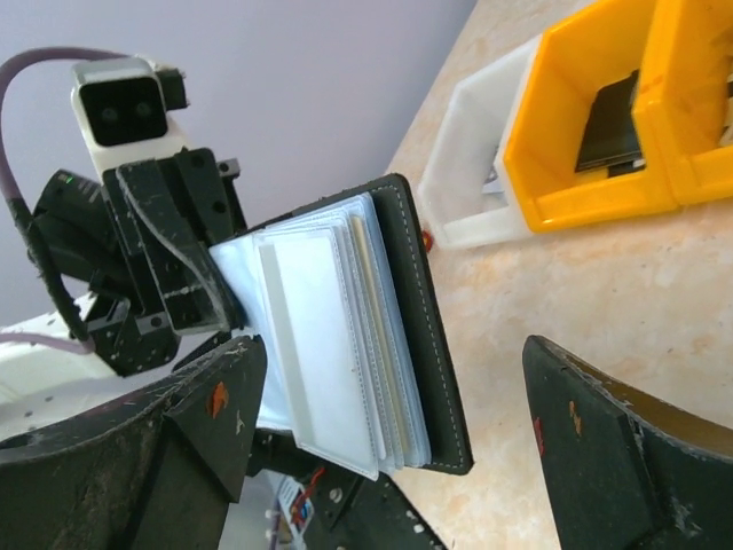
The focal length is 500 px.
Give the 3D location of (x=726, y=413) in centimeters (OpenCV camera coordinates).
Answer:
(19.4, 7.4, 25.0)

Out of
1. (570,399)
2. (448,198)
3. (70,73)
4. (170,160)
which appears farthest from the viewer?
(70,73)

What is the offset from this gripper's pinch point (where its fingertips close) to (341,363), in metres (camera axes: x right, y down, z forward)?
(-0.016, 0.010, 0.027)

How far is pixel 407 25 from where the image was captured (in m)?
0.838

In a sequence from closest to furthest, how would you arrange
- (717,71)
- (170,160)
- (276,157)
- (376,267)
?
(376,267) → (170,160) → (717,71) → (276,157)

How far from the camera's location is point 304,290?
18.5cm

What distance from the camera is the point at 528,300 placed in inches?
16.18

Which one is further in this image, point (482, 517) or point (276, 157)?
point (276, 157)

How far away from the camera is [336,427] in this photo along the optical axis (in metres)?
0.187

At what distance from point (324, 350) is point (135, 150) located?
0.195m

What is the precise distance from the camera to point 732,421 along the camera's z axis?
24.6 cm

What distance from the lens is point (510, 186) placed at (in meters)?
0.395

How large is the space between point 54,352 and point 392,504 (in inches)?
12.06

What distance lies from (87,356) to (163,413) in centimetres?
36.9

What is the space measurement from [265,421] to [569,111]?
0.361 m

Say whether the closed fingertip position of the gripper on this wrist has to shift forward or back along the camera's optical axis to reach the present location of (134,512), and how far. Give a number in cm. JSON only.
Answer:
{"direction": "back", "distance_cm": 6.9}

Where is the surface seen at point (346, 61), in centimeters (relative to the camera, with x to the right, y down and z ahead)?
(-3.1, -34.8, 81.1)

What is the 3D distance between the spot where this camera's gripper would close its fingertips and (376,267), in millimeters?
28

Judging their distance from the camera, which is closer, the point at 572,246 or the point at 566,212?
the point at 566,212

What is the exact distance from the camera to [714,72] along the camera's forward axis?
1.037 feet

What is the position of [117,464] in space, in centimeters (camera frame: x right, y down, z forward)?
(-3.6, 2.8, 7.5)

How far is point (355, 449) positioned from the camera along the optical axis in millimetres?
178

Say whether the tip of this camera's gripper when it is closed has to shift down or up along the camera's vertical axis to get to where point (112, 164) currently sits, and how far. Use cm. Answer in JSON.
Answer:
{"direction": "up", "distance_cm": 8.5}

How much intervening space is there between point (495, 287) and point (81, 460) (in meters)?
0.419

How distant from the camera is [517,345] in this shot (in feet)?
1.311

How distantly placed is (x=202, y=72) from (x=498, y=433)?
64.8 centimetres

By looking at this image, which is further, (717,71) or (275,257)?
(717,71)
